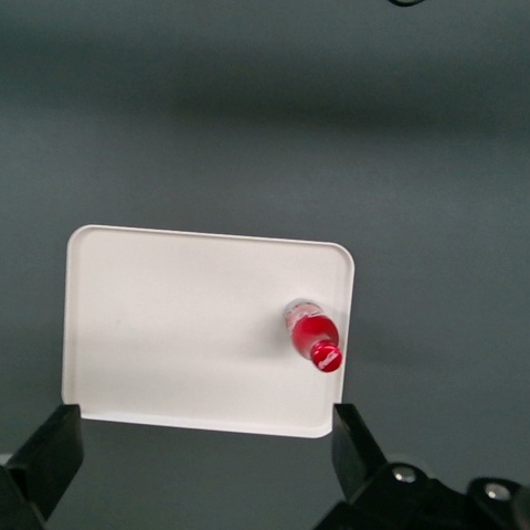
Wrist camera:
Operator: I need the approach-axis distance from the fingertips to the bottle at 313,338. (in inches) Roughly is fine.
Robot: 11 inches
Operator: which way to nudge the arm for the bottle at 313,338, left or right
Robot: Right
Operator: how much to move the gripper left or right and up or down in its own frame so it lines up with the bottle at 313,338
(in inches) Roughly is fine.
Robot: 4 inches to the right, 2 inches down
